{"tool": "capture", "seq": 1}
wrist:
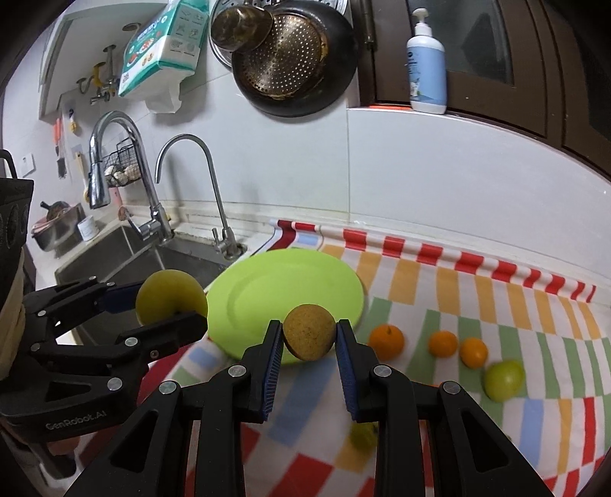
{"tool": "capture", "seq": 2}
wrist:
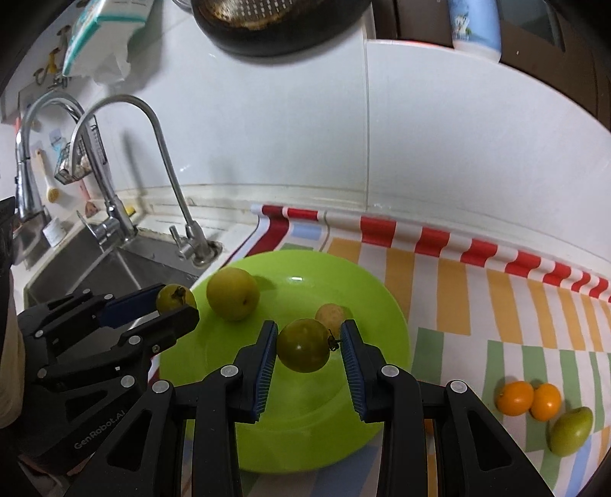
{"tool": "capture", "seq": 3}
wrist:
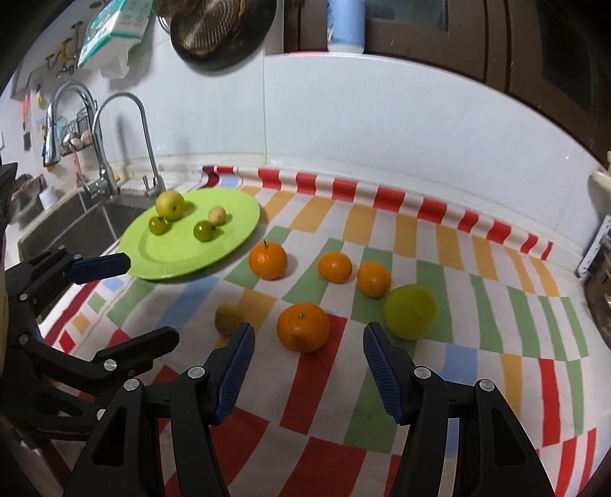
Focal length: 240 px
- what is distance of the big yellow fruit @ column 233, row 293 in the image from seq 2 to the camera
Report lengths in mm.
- about 196 mm
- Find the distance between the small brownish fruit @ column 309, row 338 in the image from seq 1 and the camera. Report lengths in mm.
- about 106 mm
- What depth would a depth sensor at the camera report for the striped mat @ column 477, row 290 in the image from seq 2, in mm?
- about 219 mm
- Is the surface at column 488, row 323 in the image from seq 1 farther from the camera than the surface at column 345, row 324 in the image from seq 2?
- yes
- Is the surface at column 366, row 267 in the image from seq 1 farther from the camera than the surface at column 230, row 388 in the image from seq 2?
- yes
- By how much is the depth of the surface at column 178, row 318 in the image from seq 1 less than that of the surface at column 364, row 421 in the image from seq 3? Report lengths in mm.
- 27 mm
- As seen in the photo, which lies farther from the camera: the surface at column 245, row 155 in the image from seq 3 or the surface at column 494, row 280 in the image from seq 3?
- the surface at column 245, row 155 in the image from seq 3
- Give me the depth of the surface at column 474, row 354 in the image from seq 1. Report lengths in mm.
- about 199 mm
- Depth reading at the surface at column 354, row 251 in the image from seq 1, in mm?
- about 420 mm
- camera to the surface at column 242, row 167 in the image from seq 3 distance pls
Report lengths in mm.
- about 402 mm
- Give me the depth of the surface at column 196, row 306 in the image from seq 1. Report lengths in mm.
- about 137 mm
